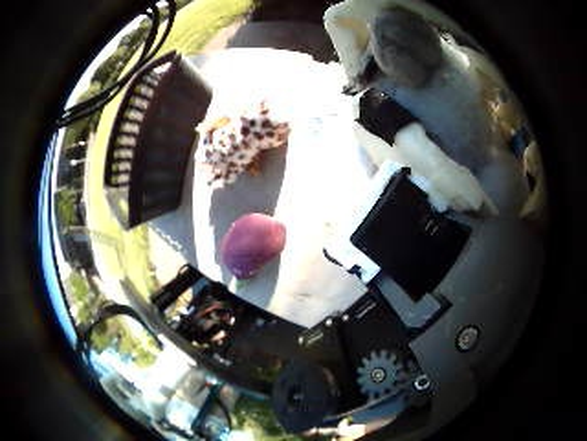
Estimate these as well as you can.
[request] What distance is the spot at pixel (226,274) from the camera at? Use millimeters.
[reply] 321 millimeters
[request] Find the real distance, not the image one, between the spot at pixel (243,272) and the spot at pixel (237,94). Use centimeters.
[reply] 33.6 centimeters
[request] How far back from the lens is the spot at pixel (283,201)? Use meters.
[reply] 0.245 meters
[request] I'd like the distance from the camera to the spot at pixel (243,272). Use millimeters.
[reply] 206 millimeters
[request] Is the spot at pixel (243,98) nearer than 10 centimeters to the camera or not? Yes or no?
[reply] No
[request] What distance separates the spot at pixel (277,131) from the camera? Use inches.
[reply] 6.8 inches
